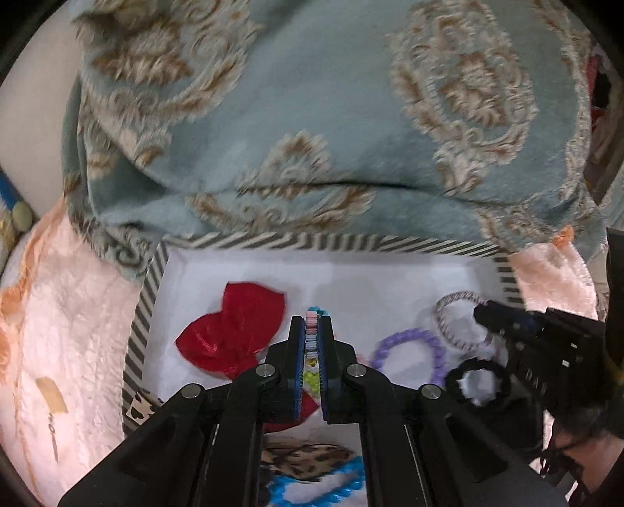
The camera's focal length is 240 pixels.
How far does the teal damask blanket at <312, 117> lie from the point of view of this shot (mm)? 177 mm
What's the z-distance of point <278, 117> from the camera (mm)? 179 mm
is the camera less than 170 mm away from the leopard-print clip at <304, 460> yes
